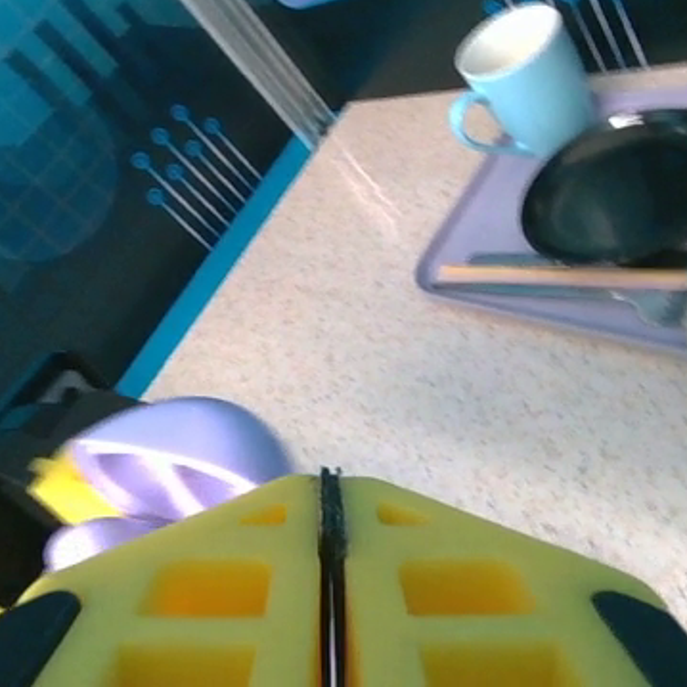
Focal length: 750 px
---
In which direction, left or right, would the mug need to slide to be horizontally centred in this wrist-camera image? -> left
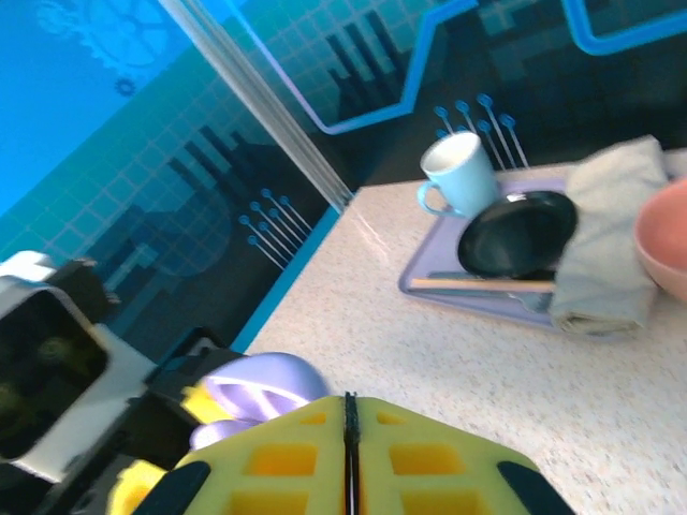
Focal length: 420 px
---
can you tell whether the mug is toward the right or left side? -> right
